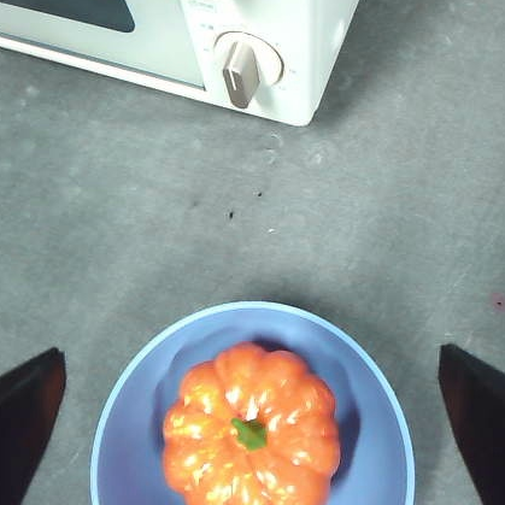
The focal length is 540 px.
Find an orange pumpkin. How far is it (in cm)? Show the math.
Pixel: (251, 434)
Opposite edges: (163, 433), (338, 433)
Size in the image = 338 - 163 = 175 px
Real size ~ 7.5 cm
Distance = focal length * real size / size in the image = 540 * 7.5 / 175 = 23.1 cm
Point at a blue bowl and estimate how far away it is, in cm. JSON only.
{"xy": [140, 393], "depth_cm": 25.6}
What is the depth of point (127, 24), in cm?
29.0
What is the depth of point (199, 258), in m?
0.320
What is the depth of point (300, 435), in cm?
22.5
